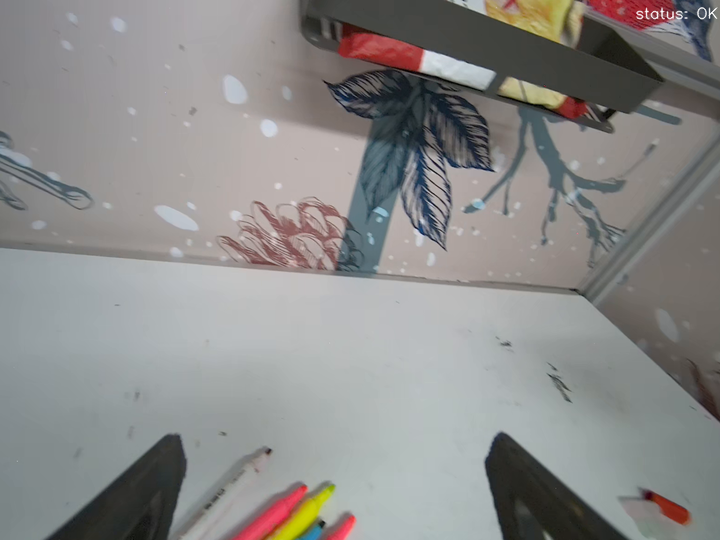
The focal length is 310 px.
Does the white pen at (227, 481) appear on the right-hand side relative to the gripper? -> no
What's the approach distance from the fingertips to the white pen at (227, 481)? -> 11.4 cm
